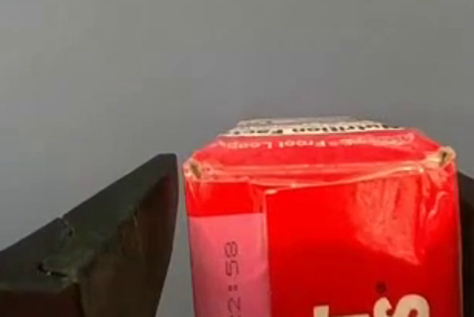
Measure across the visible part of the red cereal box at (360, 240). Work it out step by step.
Real span ≈ 4.0 cm
Edge pixels: (190, 244), (459, 238)
Span in pixels = √((459 - 190)² + (244 - 238)²) = 269 px
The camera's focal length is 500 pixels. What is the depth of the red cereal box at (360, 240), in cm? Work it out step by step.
Depth = focal length × real span / span in pixels = 500 × 4.0 / 269 = 7.4 cm
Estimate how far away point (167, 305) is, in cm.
19.4
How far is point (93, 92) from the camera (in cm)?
19.5
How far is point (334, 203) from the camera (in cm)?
7.3
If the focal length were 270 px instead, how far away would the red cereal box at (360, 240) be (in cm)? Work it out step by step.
Depth = focal length × real span / span in pixels = 270 × 4.0 / 269 = 4.0 cm
